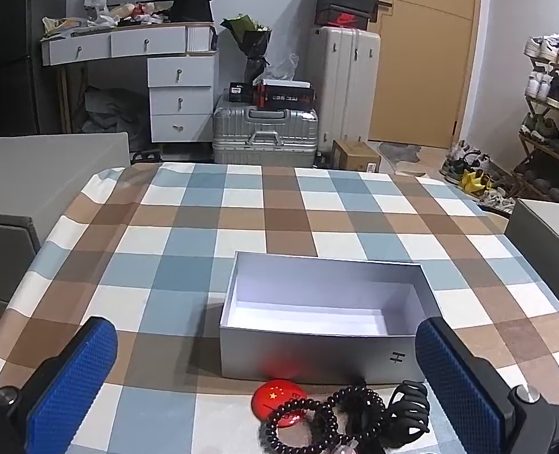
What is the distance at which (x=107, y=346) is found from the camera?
97mm

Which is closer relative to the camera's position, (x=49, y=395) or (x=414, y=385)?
(x=49, y=395)

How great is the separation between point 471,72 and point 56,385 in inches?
108.12

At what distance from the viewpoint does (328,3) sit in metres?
1.547

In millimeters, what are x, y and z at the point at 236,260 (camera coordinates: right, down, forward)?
(-39, 31, 320)

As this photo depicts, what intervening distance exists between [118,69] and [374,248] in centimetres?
206.2

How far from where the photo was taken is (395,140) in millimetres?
2371

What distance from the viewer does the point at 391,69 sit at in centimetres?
209.3

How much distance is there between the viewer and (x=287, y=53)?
1.991 meters

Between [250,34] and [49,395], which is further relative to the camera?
[250,34]

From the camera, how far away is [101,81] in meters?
1.890

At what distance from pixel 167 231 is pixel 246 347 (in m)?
0.254

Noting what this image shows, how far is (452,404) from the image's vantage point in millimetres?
80

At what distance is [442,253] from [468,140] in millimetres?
2330

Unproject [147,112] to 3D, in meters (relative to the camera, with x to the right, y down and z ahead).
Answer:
(-0.756, -0.658, 1.836)

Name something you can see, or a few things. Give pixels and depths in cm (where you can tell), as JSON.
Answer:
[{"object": "red badge", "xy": [278, 397], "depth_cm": 25.4}, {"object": "checked tablecloth", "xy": [175, 266], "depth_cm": 39.4}, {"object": "dark bead bracelet", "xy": [301, 422]}]

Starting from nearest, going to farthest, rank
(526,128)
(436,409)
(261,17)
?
(436,409) < (526,128) < (261,17)

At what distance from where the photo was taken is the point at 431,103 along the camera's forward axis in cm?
223.1
